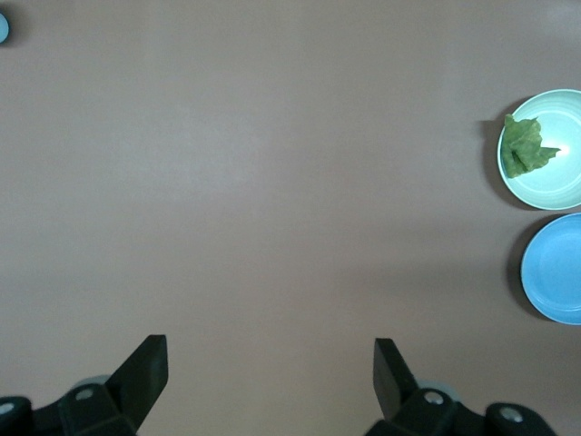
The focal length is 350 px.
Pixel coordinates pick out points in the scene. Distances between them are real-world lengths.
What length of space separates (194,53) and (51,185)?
36.1 cm

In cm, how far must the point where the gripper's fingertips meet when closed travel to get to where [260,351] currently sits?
54.0

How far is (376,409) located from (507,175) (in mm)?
493

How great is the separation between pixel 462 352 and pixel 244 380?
416 millimetres

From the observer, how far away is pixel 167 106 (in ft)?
2.054

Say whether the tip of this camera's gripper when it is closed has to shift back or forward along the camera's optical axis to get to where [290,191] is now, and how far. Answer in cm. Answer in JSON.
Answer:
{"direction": "forward", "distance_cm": 47.0}

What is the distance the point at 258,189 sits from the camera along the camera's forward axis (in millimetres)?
636

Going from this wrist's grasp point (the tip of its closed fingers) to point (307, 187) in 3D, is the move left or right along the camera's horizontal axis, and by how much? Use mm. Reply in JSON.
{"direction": "right", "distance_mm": 35}

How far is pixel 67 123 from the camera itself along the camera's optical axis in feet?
2.086

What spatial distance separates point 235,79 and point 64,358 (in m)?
0.628

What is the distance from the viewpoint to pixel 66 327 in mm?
678

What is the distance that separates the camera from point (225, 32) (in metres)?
0.609

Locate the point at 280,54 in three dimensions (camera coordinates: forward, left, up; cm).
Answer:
(61.0, 2.2, 29.2)

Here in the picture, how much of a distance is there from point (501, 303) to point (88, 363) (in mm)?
797

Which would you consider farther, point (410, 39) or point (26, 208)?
point (26, 208)

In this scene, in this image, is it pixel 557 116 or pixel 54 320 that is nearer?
pixel 557 116

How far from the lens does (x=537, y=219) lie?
624 millimetres

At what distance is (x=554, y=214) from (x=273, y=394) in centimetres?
61.4

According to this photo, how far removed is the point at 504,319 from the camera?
64.5 cm

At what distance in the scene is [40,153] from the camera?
643mm

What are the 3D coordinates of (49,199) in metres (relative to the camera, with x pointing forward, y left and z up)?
(0.652, 0.456, 0.042)

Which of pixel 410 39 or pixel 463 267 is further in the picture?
pixel 463 267

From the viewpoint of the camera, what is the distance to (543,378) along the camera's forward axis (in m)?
0.654

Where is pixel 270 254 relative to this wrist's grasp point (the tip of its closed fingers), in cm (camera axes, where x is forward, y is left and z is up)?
(48.4, 3.2, 0.2)

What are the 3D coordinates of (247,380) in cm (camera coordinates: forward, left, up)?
(67.6, 8.9, -30.5)
